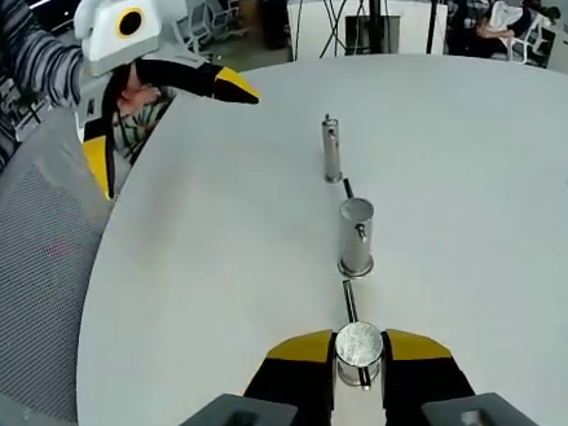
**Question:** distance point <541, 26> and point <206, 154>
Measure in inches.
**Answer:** 147.9

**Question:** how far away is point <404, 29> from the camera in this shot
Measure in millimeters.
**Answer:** 1471

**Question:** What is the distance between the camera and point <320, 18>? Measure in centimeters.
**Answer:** 154.8

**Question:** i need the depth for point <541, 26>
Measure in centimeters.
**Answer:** 147.3

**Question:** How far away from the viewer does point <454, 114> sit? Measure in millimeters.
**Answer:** 307

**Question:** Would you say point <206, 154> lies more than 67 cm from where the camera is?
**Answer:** No

